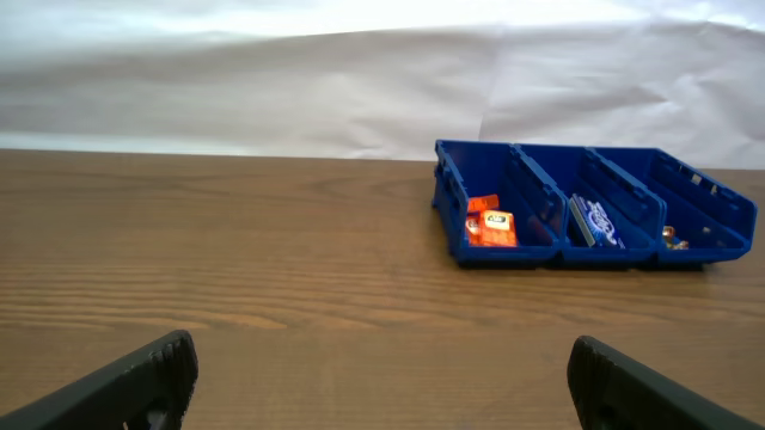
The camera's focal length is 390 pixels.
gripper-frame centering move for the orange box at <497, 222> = 11.2 cm to the right and 11.7 cm down
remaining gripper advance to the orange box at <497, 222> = 30.3 cm
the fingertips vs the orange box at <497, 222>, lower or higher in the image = lower
